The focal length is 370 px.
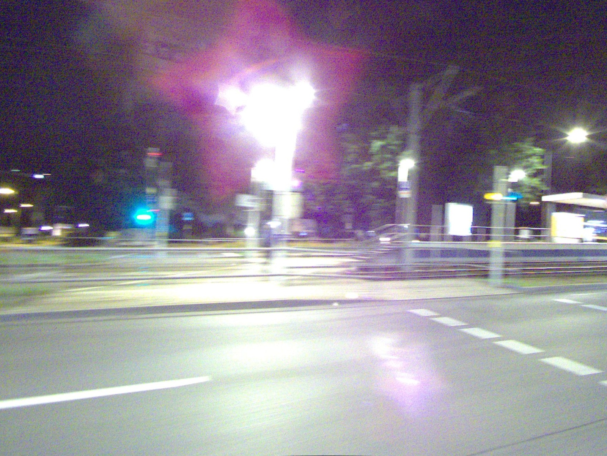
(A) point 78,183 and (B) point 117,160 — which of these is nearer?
(B) point 117,160

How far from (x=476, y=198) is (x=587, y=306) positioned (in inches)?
1298

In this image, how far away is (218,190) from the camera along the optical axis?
36868mm

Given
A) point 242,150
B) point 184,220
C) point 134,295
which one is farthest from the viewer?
point 184,220

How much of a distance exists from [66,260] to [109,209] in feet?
64.0

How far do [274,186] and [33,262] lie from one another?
10.1 meters

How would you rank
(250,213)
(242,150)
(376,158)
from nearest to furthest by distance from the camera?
1. (376,158)
2. (242,150)
3. (250,213)

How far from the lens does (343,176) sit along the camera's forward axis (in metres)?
39.5

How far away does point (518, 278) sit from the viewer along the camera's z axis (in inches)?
450

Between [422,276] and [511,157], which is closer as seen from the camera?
[422,276]

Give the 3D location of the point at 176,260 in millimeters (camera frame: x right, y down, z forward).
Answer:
(-5153, 1292, 15704)

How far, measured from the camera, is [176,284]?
9.17 meters

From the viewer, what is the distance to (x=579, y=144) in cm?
6283

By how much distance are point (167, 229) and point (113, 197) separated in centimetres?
1084

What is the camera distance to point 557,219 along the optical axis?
2430 centimetres

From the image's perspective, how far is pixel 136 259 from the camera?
1567 cm

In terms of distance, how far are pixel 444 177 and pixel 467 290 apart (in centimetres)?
3878

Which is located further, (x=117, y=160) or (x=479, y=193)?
(x=479, y=193)

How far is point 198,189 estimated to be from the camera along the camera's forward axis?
36316 mm

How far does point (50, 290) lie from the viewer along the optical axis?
762 cm

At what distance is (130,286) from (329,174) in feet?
97.1

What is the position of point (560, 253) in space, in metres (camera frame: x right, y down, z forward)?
(16.33, 1.56, 22.65)

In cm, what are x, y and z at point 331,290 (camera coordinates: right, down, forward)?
(62, 130, 808)
